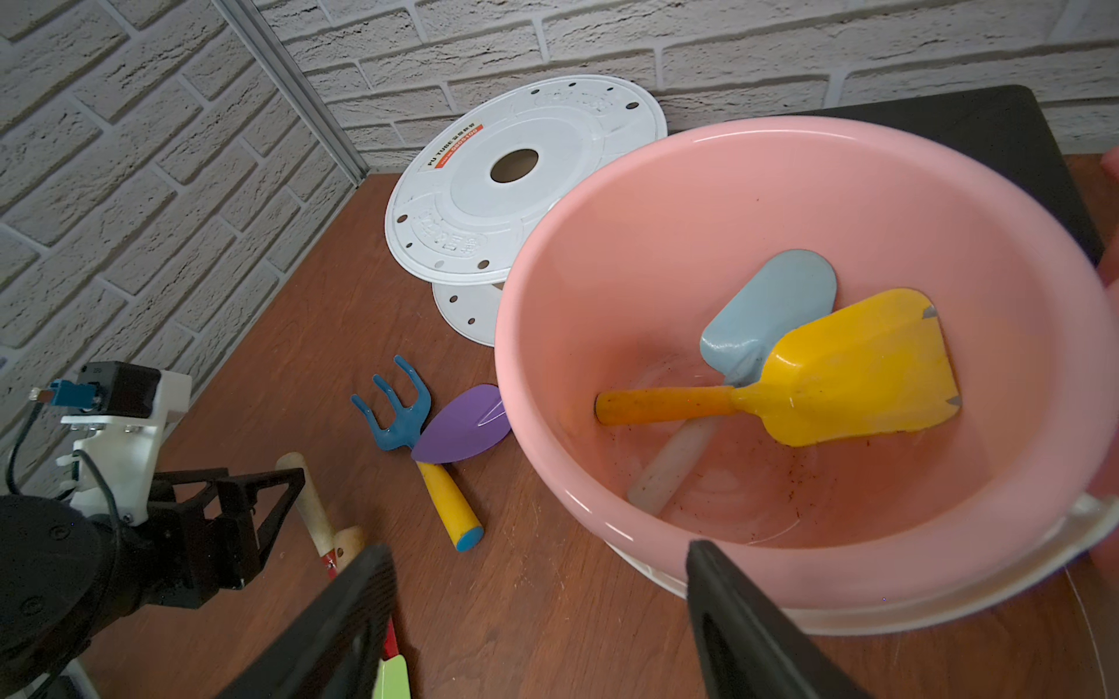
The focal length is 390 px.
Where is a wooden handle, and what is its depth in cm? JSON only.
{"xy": [643, 406], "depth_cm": 26.6}
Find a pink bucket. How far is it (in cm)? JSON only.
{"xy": [708, 178], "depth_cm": 23.5}
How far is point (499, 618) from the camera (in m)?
0.292
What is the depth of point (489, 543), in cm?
32.3
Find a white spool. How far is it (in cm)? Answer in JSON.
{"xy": [495, 170], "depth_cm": 42.6}
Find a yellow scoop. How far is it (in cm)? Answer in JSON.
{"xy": [857, 374], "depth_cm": 19.1}
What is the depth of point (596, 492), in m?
0.142
